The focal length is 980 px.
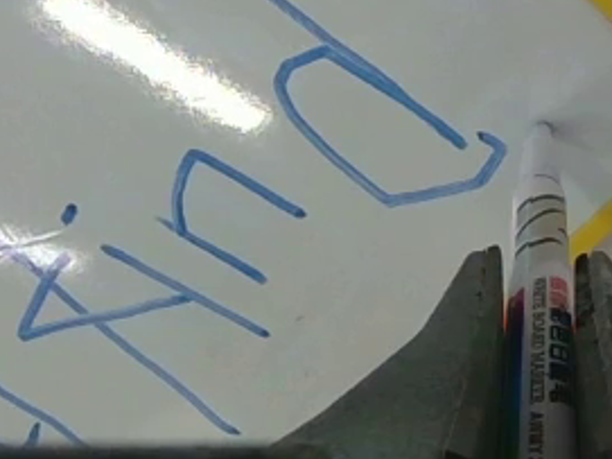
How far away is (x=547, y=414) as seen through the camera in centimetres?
10.6

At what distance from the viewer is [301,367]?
0.806 ft

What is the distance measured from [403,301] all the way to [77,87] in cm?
8.5

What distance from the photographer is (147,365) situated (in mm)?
257

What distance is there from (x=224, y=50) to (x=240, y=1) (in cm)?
1.2

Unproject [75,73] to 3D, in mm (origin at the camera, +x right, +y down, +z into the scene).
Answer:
(-48, -34, 226)

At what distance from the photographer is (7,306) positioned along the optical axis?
0.26m

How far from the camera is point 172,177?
0.23 m

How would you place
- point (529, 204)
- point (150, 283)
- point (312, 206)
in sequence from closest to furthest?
point (529, 204) < point (312, 206) < point (150, 283)

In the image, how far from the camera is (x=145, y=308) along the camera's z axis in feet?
0.82

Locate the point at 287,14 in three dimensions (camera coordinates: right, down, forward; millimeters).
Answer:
(-3, -44, 206)

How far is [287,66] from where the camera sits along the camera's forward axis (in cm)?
21.2

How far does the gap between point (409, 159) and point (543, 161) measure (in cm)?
3.8

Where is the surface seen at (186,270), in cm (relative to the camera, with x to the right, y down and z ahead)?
(-2.6, 0.9, 24.2)

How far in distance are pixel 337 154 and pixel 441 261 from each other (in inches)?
1.32

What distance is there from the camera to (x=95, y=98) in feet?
0.75

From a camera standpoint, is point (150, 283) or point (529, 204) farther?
point (150, 283)

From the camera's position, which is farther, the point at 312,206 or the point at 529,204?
the point at 312,206

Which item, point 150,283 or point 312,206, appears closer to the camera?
point 312,206

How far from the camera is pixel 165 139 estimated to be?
0.23 meters

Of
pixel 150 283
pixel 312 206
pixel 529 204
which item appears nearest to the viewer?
pixel 529 204

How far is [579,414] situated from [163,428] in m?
0.17

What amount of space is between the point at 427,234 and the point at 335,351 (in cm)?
4.0
